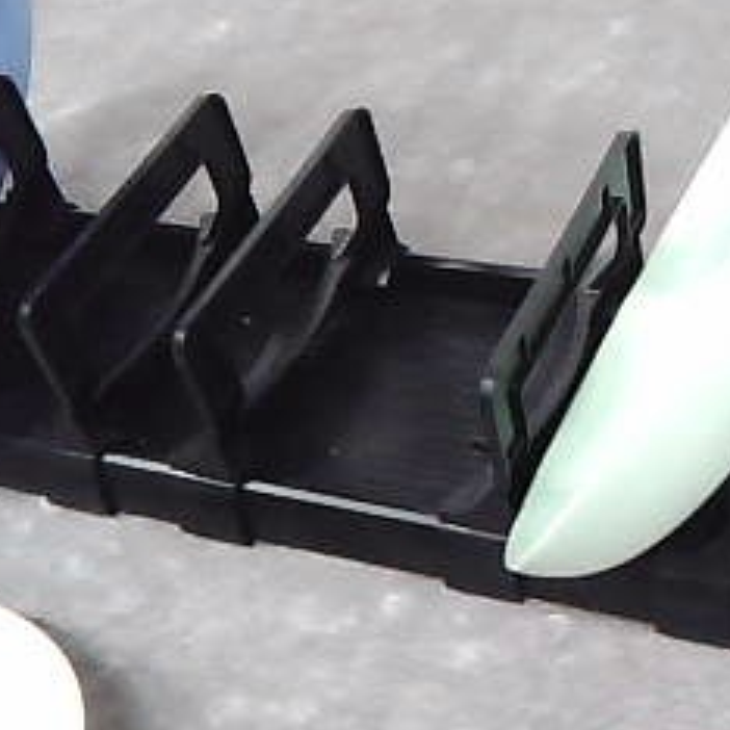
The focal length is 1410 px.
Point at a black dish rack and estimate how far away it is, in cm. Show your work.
Position in the image: (232, 379)
Endpoints: (256, 540), (347, 113)
Size in the image = sqrt((347 - 256)^2 + (540 - 113)^2) = 437 px
Actual size ≈ 12.6 cm
Depth = focal length * actual size / size in the image = 1410 * 12.6 / 437 = 40.7 cm
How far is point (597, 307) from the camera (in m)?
0.415
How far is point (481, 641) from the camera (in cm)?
37.8
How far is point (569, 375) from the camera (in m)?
0.405
